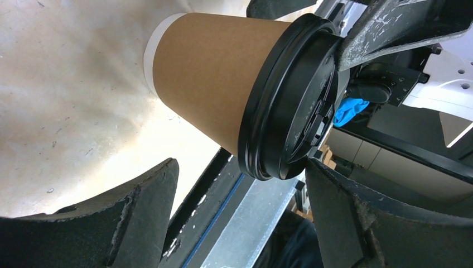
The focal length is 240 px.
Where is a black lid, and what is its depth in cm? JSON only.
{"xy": [288, 114], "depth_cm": 9.5}
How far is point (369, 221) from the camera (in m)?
0.075
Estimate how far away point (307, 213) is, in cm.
102.5
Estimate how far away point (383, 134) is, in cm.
425.9
